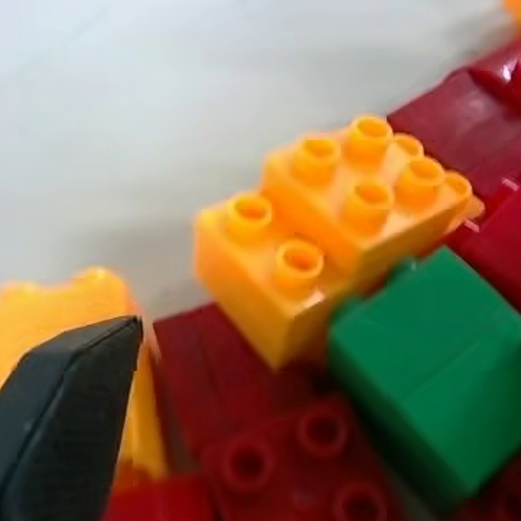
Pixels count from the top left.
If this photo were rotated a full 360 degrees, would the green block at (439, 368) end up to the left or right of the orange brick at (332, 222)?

right

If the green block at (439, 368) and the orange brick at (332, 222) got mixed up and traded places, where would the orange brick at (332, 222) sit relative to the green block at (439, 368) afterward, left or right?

right

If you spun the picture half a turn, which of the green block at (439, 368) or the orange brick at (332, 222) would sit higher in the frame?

the green block

